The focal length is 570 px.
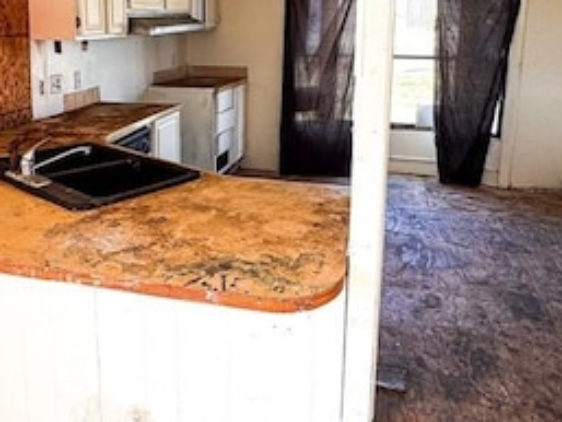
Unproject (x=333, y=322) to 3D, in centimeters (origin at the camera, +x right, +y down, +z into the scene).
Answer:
(11, 25, 140)

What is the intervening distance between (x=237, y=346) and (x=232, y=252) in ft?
0.76

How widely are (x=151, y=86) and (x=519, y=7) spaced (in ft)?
10.1

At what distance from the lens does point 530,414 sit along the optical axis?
2.36 metres

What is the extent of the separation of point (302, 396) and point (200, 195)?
68 centimetres

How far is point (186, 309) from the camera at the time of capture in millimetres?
1453

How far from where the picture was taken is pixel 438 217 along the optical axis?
4.36m

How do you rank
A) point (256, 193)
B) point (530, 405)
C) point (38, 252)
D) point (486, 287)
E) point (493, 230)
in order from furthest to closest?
point (493, 230) > point (486, 287) > point (530, 405) > point (256, 193) > point (38, 252)

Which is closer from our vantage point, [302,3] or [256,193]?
[256,193]

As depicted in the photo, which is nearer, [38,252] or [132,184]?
[38,252]

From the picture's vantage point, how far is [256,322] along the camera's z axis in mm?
1437

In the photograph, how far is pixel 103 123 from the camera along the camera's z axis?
9.81 feet

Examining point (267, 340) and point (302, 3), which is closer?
point (267, 340)

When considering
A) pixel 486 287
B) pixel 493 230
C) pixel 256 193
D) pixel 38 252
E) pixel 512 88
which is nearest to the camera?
pixel 38 252

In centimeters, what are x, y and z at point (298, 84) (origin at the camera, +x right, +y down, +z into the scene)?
(14, -117, 504)

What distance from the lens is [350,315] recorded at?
4.57ft

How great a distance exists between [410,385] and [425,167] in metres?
3.14

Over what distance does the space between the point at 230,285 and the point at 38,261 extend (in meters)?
0.47

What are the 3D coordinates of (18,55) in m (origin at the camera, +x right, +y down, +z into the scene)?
(-1.33, -0.79, 2.69)

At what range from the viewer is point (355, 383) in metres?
1.44

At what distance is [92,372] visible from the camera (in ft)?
5.15

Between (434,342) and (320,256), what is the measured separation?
1575mm

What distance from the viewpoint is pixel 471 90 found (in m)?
4.88
